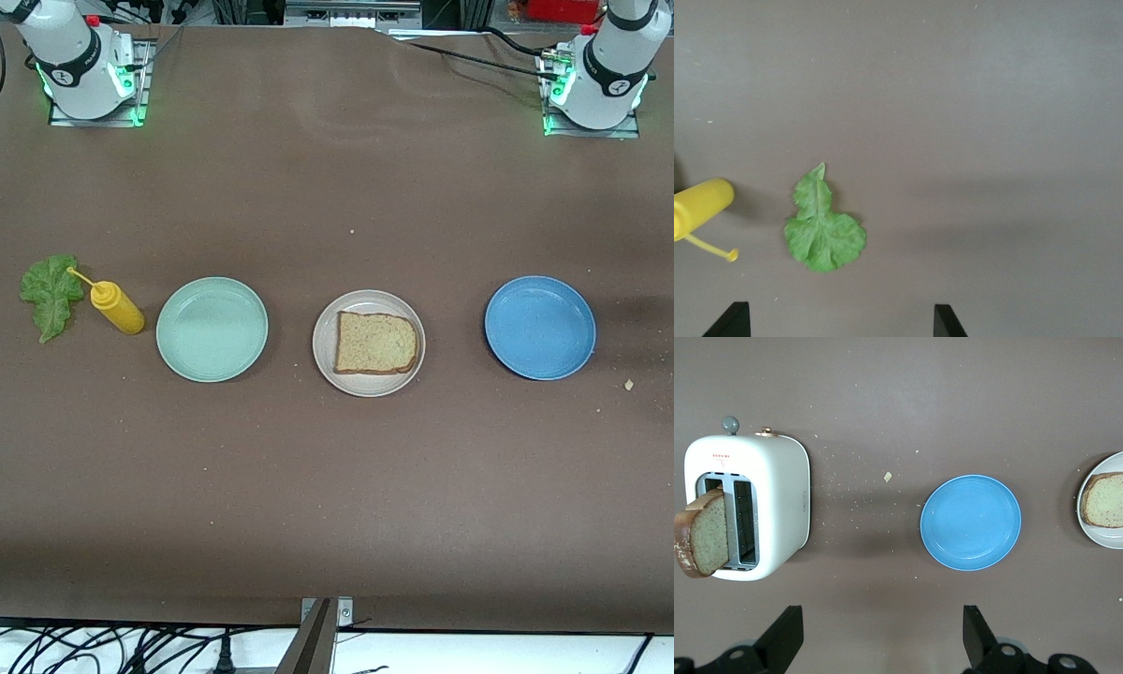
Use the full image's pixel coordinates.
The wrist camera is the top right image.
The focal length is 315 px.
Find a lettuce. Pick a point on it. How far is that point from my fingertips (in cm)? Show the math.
Where the fingertips would meet: at (844, 310), depth ~ 16.4 cm
Lettuce: at (824, 231), depth ~ 48.1 cm
Forward = object depth - fingertip depth = 48.1 - 16.4 = 31.7 cm
Right of the fingertips ~ -5.1 cm
Down from the fingertips ~ -0.5 cm
Total distance = sqrt(forward**2 + right**2 + down**2) = sqrt(31.7**2 + (-5.1)**2 + (-0.5)**2) = 32.1 cm
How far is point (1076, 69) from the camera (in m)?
0.449
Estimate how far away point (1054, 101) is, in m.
0.459
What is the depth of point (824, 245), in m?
0.488
